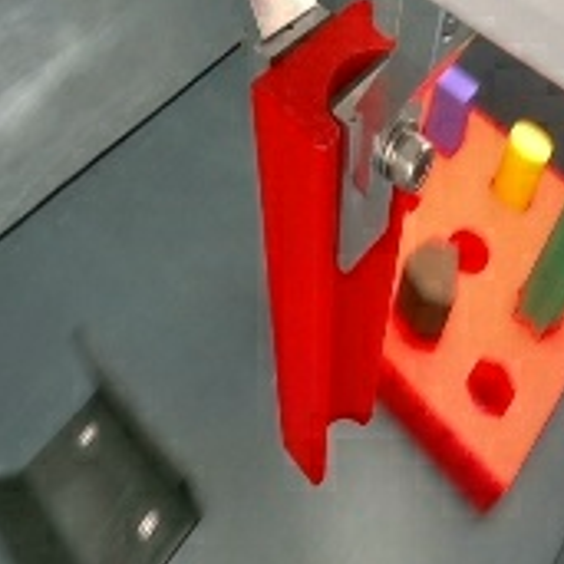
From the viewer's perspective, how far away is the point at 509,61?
50.9cm

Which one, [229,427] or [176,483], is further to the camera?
[229,427]

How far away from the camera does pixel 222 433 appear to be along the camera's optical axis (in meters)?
0.414

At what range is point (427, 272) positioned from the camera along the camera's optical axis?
36.0 centimetres

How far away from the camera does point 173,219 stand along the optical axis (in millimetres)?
508

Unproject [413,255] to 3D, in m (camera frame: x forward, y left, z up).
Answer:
(0.367, -0.095, 0.014)

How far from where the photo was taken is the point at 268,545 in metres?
0.376

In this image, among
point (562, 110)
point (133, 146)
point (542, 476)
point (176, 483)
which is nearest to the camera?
point (176, 483)

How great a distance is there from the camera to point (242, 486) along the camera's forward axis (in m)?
0.396

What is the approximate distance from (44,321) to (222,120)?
0.788ft

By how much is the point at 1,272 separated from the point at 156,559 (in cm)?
25.5

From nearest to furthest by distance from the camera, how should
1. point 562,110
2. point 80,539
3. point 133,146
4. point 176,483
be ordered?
point 176,483 → point 80,539 → point 562,110 → point 133,146

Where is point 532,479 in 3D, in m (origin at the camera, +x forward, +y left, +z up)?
(0.395, -0.199, -0.118)

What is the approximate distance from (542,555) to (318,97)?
1.172 ft

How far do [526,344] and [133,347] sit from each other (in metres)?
0.323

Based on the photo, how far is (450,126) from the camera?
0.460 metres

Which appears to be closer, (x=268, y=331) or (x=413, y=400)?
(x=413, y=400)

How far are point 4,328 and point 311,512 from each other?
0.957ft

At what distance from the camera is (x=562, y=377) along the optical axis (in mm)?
379

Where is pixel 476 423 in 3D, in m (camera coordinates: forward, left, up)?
(0.364, -0.141, -0.077)

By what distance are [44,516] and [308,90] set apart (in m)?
0.344

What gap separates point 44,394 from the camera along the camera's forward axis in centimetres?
42.9

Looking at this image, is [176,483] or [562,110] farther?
[562,110]
